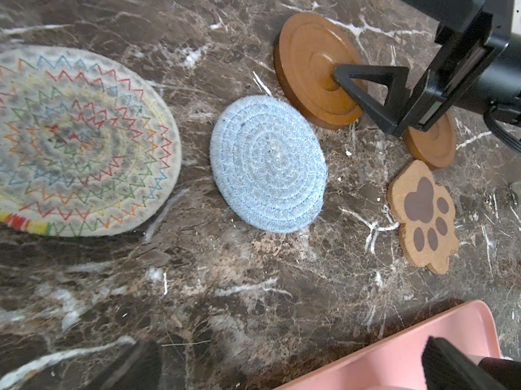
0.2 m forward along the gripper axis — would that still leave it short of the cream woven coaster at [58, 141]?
Nope
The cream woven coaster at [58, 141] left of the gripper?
Yep
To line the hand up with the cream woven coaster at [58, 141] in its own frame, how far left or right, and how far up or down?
0.126 m to the left and 0.050 m up
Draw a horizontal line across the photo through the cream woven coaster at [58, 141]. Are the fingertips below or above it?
Below
